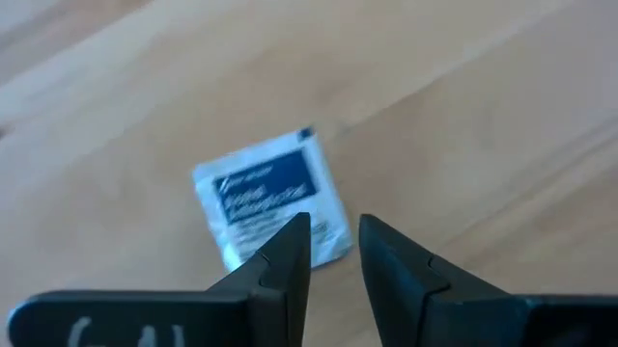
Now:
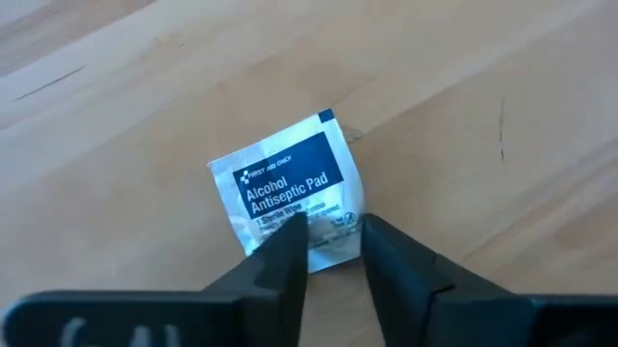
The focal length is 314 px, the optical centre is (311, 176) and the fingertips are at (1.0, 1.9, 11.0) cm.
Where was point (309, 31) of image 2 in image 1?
[299, 27]
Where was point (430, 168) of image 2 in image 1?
[419, 155]
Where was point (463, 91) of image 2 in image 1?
[455, 79]
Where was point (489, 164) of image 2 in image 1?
[480, 149]
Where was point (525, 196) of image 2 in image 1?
[515, 178]
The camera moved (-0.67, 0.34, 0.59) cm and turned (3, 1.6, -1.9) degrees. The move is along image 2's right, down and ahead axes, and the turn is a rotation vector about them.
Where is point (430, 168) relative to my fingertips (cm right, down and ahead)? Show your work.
Match in image 1: (419, 155)
Lens distortion: small
Without the rotation = (419, 155) rotated by (-3, -1.6, 1.9) degrees = (409, 175)
Shift in x = 409 - 430 = -21 px
Pixels from centre = 409 - 311 = 98 px
Depth = (focal length * move right - pixels from centre * move ahead) / shift = (314 * (-0.67) - 98 * 0.59) / (-21) = (-210.38 - 57.82) / (-21) = -268.2 / (-21) = 12.8 cm
Right of the camera = (x - centre x) * depth / focal length = (430 - 311) * 12.8 / 314 = 4.9 cm
Down from the camera = (y - centre y) * depth / focal length = (168 - 176) * 12.8 / 314 = -0.3 cm
Offset = (right, down, depth) - fingertips = (4.9, -0.3, 12.8) - (1.0, 1.9, 11.0) = (3.9, -2.2, 1.8) cm
Between the fingers? no
